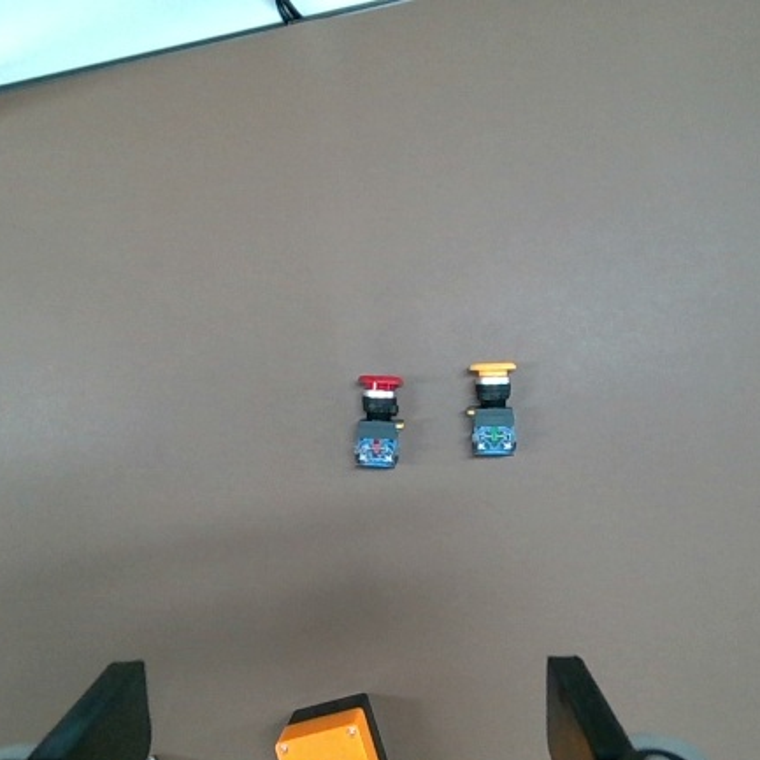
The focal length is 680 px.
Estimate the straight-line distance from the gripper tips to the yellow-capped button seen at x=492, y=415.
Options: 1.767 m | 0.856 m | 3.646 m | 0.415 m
0.415 m
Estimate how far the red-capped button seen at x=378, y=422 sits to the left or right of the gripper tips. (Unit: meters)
Right: 0.003 m
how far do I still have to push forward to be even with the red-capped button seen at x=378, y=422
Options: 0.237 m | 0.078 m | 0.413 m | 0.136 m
0.413 m
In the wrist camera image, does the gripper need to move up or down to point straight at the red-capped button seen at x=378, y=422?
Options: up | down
up
